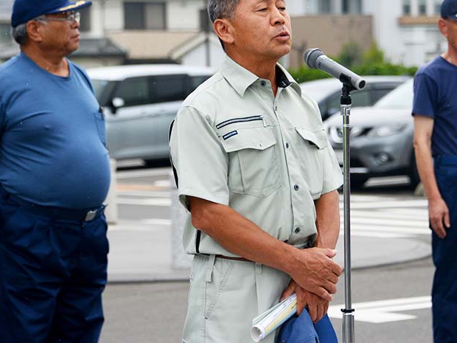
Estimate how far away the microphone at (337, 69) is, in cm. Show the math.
Edges: (304, 53), (365, 83)
Actual size across the view ~ 23.7 cm
Size in pixels = sqrt((365 - 304)**2 + (83 - 53)**2) = 68 px
Focal length ~ 1120 px
Depth = focal length * actual size / size in pixels = 1120 * 23.7 / 68 = 390.4 cm
